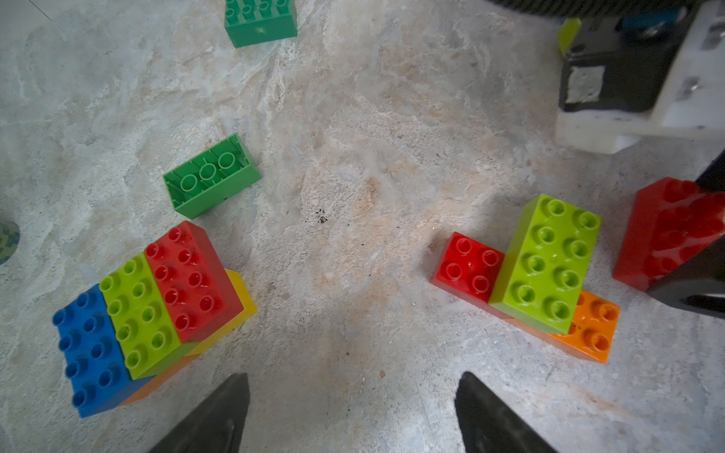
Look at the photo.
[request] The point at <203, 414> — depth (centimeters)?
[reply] 7.1 centimeters.
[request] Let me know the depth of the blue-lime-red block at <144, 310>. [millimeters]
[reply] 143 millimeters.
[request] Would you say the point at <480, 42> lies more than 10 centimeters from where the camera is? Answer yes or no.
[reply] Yes.
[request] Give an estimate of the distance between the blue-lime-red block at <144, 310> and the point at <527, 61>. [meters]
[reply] 0.314 meters.
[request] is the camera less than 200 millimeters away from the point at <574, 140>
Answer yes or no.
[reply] Yes.
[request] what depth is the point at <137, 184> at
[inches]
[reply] 8.5 inches.
